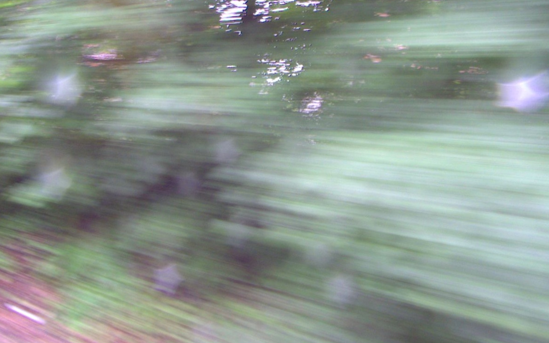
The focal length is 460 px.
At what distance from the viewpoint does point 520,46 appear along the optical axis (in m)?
2.11

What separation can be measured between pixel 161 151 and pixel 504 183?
9.28 ft

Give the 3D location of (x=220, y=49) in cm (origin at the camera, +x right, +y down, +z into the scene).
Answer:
(-44, -94, 368)

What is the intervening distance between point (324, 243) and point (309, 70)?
4.30ft

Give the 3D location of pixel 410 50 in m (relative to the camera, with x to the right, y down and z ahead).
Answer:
(0.73, -0.63, 2.53)

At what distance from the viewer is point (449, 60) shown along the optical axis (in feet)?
7.57

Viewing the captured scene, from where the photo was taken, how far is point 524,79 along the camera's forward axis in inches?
91.0

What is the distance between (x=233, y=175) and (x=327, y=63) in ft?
4.01

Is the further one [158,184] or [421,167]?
[158,184]

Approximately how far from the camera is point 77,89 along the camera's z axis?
401 cm

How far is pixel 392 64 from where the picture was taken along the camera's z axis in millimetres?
3321

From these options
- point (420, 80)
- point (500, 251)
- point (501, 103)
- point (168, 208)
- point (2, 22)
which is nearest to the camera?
point (500, 251)

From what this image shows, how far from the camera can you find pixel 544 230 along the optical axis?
172 cm

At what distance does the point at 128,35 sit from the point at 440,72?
2.27 meters

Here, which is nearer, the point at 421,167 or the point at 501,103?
the point at 421,167

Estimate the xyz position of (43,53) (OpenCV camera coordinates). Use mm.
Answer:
(-1990, -976, 3874)

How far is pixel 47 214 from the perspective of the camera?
16.9ft

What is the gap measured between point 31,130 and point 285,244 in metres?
2.41

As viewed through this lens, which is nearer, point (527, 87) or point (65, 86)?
point (527, 87)

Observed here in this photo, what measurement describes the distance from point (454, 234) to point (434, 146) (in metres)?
0.47

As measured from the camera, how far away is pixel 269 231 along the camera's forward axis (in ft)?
14.1

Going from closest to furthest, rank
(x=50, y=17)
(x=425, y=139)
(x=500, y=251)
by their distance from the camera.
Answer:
(x=500, y=251) → (x=425, y=139) → (x=50, y=17)

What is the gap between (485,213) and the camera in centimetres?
173
